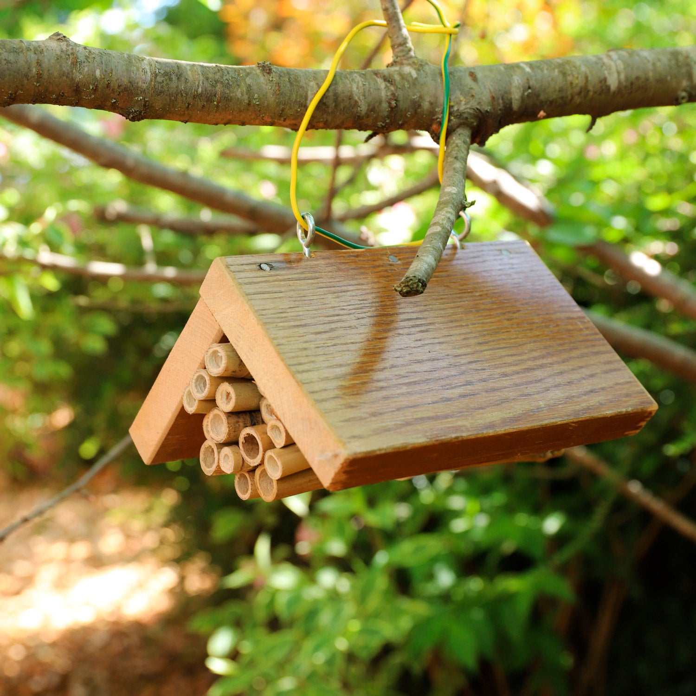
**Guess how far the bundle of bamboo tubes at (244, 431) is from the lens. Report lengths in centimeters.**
43.9 cm

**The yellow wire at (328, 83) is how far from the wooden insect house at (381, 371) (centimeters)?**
11.3 cm

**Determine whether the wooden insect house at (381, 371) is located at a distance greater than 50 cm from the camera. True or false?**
false

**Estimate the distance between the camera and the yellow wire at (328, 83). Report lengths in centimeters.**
42.5 cm

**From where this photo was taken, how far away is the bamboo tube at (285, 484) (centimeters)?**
43.3 cm

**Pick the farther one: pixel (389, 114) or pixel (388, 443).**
pixel (389, 114)

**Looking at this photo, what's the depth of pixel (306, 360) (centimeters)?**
40.1 cm

